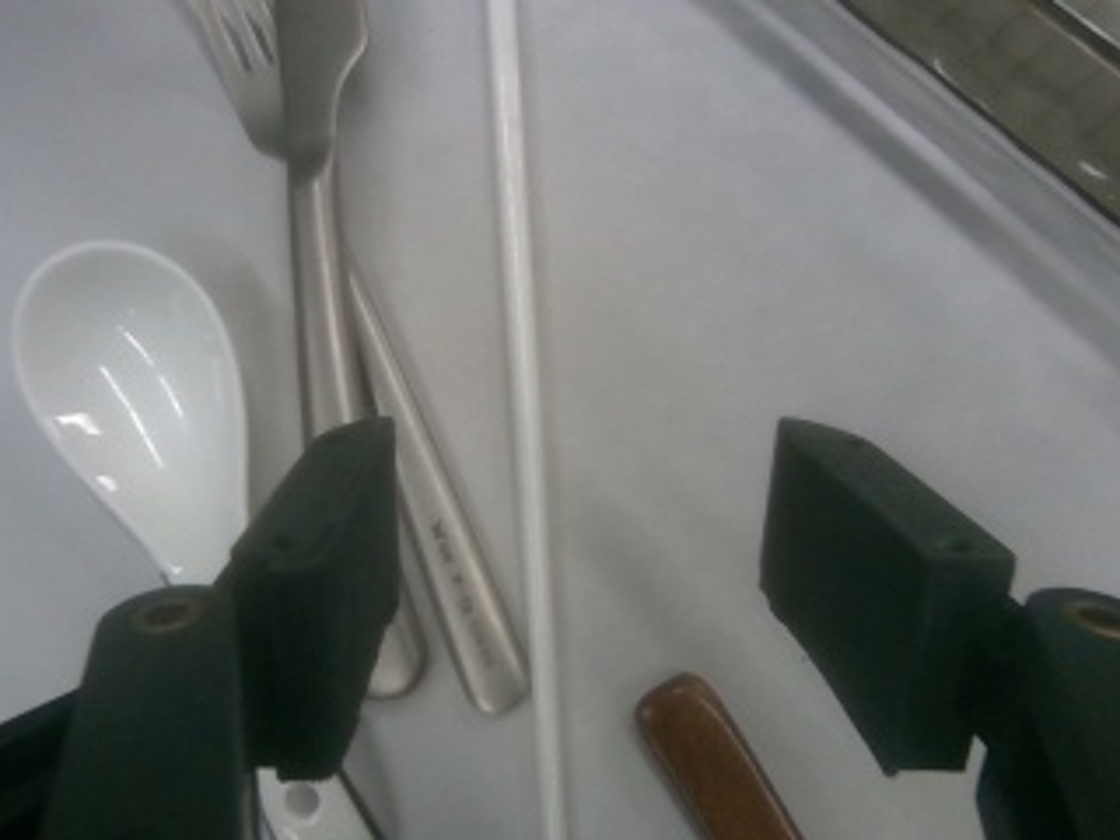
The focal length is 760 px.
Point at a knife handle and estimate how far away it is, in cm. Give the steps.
Position in the image: (698, 743)
Opposite edges: (677, 793), (749, 749)
Span in pixels = sqrt((749 - 677)^2 + (793 - 749)^2) = 84 px
True span: about 1.5 cm
Distance = focal length * true span / span in pixels = 760 * 1.5 / 84 = 13.6 cm
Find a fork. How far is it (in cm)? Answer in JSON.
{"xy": [271, 47], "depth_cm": 18.5}
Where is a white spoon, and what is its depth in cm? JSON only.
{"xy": [120, 341], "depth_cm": 15.5}
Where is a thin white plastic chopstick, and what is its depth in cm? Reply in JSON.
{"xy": [516, 253], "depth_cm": 17.0}
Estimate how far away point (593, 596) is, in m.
0.152
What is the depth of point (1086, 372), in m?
0.155
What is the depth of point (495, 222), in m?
0.172
